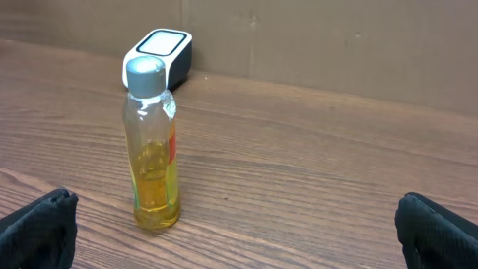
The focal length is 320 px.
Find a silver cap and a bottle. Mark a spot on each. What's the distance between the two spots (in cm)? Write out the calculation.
Silver cap: at (145, 67), depth: about 25.4 cm
Bottle: at (150, 109), depth: about 26.3 cm
Offset in the image plane: about 3.4 cm
Depth offset = 26.3 - 25.4 = 0.9 cm
Distance = sqrt(offset in the image plane^2 + depth offset^2) = sqrt(3.4^2 + 0.9^2) = 3.5 cm
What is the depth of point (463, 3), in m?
0.508
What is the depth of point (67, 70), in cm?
64.2
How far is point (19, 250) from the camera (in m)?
0.071
